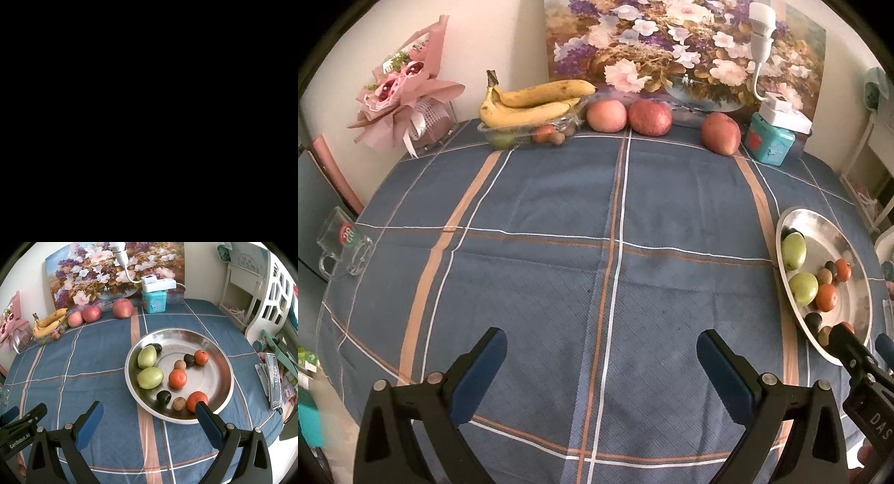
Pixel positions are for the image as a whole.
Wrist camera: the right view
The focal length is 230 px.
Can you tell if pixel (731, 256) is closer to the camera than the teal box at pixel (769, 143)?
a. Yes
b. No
a. Yes
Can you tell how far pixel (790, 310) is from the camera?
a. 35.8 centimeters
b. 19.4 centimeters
b. 19.4 centimeters
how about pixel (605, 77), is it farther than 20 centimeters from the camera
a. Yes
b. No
a. Yes
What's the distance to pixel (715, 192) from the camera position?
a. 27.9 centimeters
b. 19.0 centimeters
a. 27.9 centimeters
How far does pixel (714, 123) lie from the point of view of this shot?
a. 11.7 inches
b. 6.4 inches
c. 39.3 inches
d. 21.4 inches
a. 11.7 inches
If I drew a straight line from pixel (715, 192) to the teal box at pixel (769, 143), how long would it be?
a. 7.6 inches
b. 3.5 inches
a. 7.6 inches
